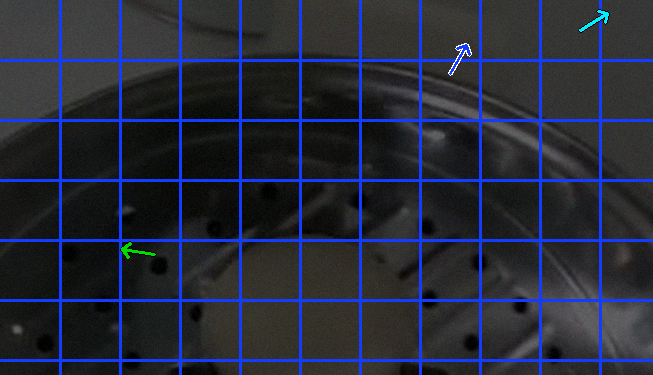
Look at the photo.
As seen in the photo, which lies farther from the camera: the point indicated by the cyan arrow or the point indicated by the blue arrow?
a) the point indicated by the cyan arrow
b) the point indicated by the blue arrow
a) the point indicated by the cyan arrow
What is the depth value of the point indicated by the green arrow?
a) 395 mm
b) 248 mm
b) 248 mm
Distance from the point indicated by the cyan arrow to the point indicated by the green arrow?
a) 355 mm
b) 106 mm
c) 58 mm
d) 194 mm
a) 355 mm
